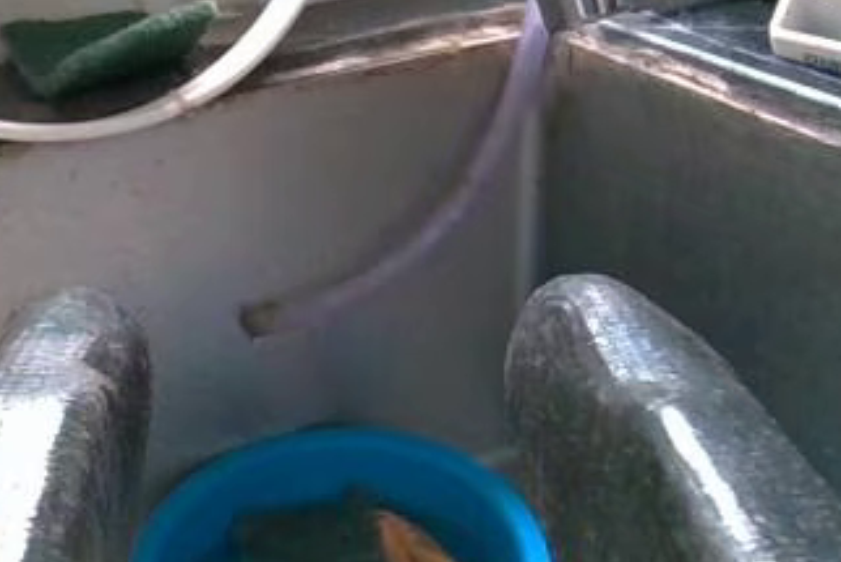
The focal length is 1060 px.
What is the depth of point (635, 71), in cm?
37.3
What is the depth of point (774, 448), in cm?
6.9
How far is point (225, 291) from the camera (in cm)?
42.6
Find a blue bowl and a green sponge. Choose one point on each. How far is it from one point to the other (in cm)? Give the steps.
Blue bowl: pixel (458, 500), depth ≈ 43.0 cm
Green sponge: pixel (63, 56), depth ≈ 38.4 cm
Difference in the image plane ≈ 22.8 cm
Depth difference = 43.0 - 38.4 = 4.6 cm
Distance = √(difference in the image plane² + depth difference²) = √(22.8² + 4.6²) = 23.3 cm
